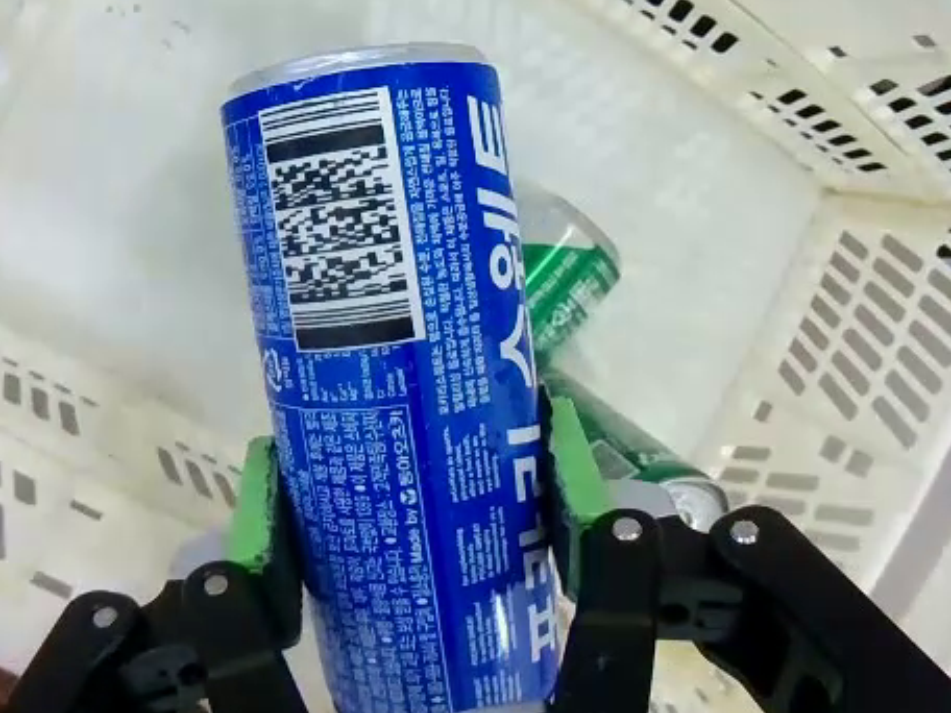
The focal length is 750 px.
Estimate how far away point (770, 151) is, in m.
0.336
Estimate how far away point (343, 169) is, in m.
0.113
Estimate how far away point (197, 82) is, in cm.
29.0
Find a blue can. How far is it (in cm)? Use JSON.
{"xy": [368, 163], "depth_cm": 11.2}
